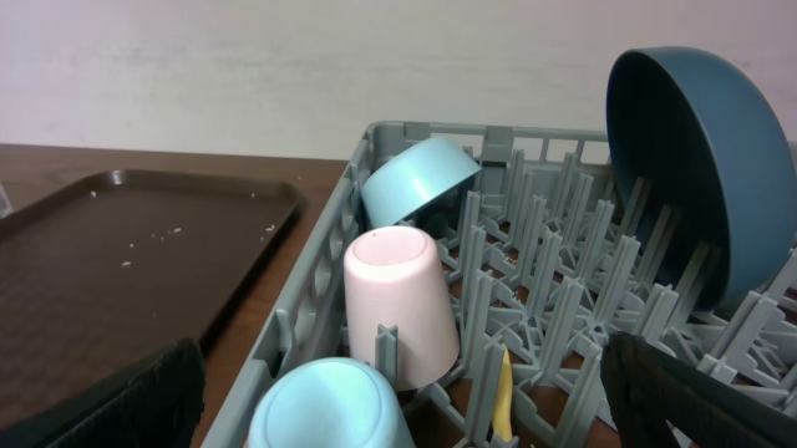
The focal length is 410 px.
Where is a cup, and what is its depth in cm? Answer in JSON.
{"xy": [396, 290], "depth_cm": 22.4}
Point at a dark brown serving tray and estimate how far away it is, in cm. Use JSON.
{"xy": [131, 253], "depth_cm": 40.3}
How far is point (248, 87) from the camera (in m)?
0.576
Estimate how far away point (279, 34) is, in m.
0.535
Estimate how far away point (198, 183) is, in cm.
52.5
